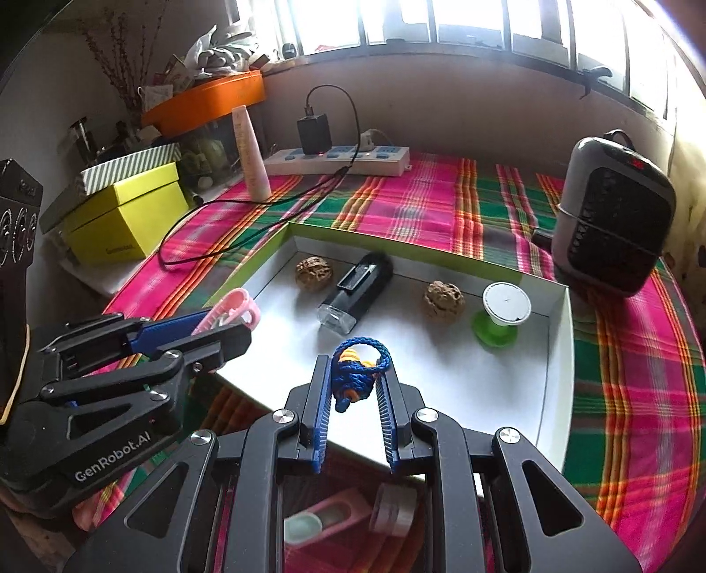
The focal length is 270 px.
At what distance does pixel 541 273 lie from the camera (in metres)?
0.20

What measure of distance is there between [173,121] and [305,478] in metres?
0.59

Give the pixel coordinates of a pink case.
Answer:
(327, 515)

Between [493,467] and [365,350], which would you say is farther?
[365,350]

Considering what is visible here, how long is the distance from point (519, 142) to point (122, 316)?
594mm

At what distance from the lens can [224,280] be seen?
0.833ft

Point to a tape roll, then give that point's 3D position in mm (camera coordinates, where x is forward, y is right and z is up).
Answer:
[395, 506], at (92, 20, -93)

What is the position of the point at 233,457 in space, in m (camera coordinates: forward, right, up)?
(0.062, -0.033, -0.046)

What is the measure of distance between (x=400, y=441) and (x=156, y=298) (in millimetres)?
301

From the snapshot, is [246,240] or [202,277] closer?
[202,277]

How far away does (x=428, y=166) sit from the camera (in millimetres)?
383

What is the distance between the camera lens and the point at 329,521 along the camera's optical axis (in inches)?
3.77

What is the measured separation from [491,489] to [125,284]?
0.43 metres

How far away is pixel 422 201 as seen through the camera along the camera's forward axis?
0.31 metres

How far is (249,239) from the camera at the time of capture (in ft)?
0.95

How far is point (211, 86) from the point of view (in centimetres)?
31.9

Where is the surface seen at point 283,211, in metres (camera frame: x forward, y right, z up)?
(0.333, -0.087, 0.109)

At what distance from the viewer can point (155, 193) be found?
33.0 centimetres

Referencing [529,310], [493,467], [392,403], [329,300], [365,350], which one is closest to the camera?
[493,467]
